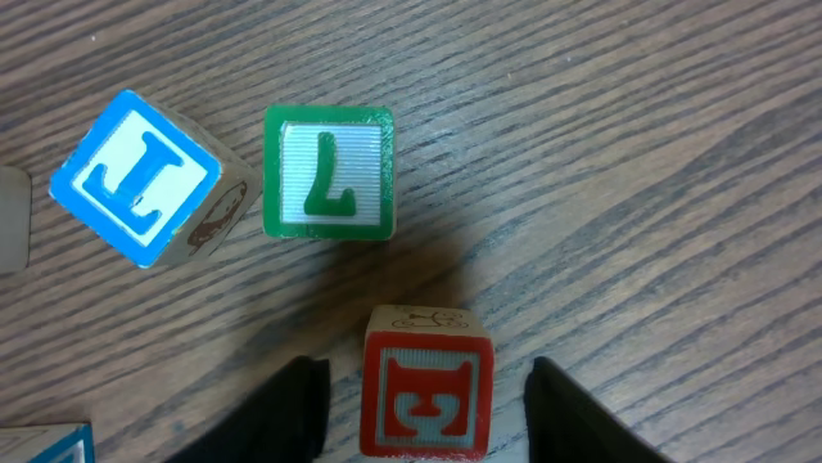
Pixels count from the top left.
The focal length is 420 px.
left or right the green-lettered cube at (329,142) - left
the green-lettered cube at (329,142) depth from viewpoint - 9 cm
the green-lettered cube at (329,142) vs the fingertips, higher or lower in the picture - higher
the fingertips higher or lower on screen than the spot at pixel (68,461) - higher
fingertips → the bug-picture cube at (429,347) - 1 cm
